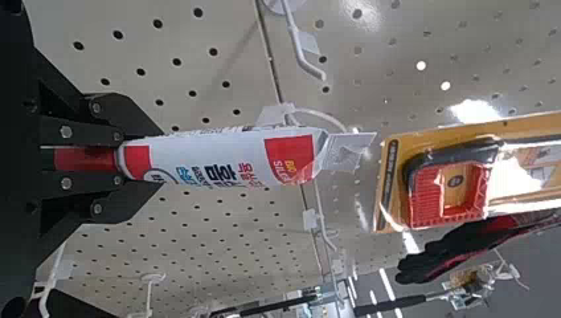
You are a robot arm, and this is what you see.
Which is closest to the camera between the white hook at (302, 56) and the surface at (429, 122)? The white hook at (302, 56).
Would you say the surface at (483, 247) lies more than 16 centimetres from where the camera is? Yes.
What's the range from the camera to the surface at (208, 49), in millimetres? 215 millimetres.
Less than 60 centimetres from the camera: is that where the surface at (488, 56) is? Yes.
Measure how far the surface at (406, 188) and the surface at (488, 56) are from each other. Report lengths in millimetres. 145 millimetres.
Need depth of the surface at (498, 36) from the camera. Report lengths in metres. 0.25 metres.
